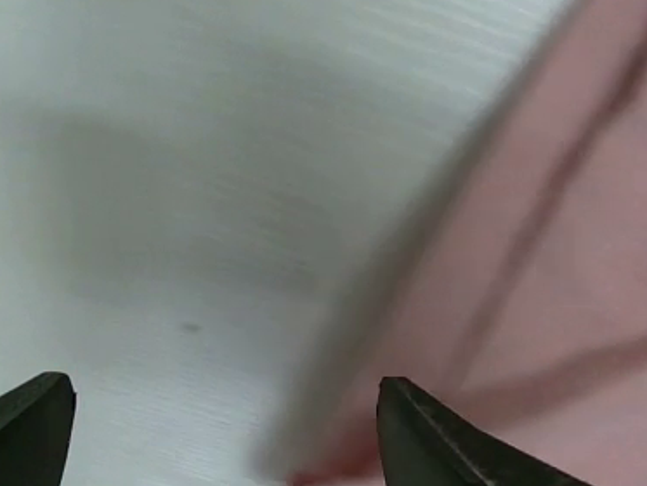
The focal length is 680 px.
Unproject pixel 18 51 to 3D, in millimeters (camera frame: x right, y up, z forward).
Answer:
(-71, 44, 155)

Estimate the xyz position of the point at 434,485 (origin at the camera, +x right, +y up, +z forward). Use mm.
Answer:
(17, -37, 103)

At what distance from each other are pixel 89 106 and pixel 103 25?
2.0 cm

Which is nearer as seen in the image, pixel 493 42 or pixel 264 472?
pixel 493 42

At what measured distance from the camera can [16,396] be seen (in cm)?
12.0

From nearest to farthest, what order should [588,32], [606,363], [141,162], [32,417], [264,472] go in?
[32,417], [588,32], [141,162], [606,363], [264,472]

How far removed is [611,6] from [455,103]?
3.4 centimetres

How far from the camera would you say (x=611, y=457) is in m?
0.221

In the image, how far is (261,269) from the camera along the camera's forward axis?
187 millimetres

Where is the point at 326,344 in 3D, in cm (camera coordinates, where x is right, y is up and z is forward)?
(0.1, -3.0, 20.1)

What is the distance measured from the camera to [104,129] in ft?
0.542

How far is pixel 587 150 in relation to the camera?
0.530 ft

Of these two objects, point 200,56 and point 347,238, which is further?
point 347,238

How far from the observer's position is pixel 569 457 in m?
0.222

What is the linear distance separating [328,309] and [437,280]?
0.103ft

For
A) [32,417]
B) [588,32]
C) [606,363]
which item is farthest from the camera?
[606,363]

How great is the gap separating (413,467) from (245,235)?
8.4cm

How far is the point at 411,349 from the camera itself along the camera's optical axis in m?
0.200

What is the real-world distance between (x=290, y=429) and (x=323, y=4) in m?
0.137

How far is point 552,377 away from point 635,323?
2.8 centimetres

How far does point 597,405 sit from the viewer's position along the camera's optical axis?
20.8 centimetres

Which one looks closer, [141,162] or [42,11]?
[42,11]

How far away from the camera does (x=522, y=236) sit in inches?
6.92
